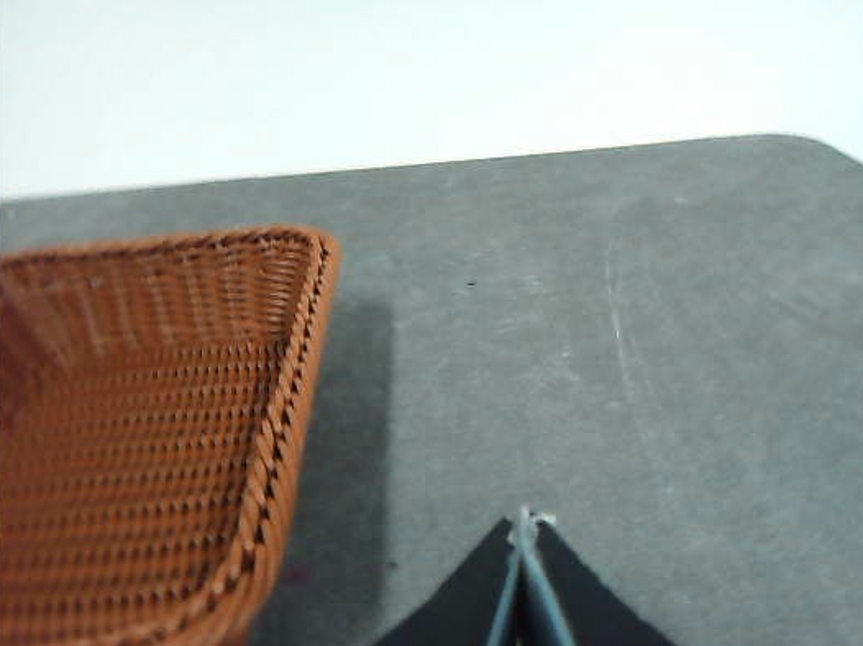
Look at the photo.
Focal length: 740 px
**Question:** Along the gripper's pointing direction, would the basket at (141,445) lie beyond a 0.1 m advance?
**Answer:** Yes.

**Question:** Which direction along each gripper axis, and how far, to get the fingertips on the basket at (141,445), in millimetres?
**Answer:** In the gripper frame, the offset from the fingertips to the basket at (141,445) is 177 mm left, 74 mm down and 194 mm forward.

